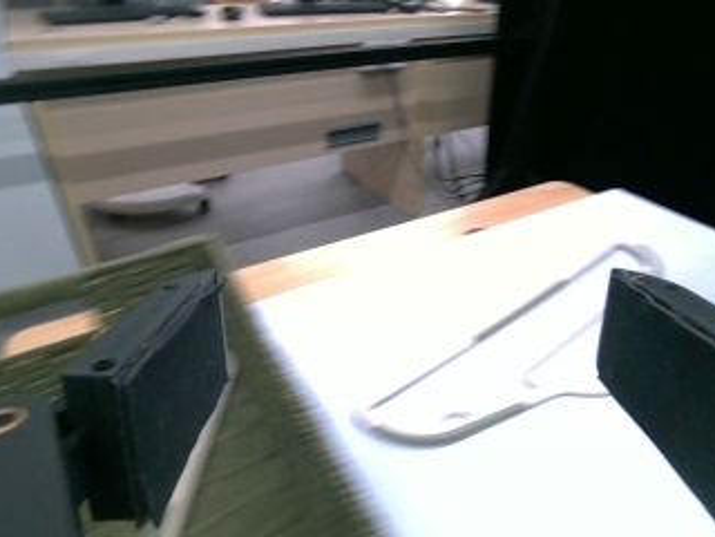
Q: What distance is the point at (606, 361) from the camera at?
A: 0.10 metres
Q: How far from the camera would you say the point at (25, 236) is?
A: 1.27 metres
Q: Who's closer to the camera, the point at (278, 175) or the point at (128, 59)?
A: the point at (128, 59)
Q: Please report the distance between the lens and the point at (226, 162).
A: 1.50 metres
Q: Work out how far the point at (544, 54) is from the camera's viewpoint.
A: 1.31 metres
Q: Distance of the point at (313, 74) from the lens?
A: 1.49 metres
Q: Using depth, how far is the point at (606, 361) from the point at (278, 175)?
A: 2.26 metres
Q: Estimate how far the point at (128, 59) lies from the point at (313, 74) in the physical scene.
A: 0.53 metres
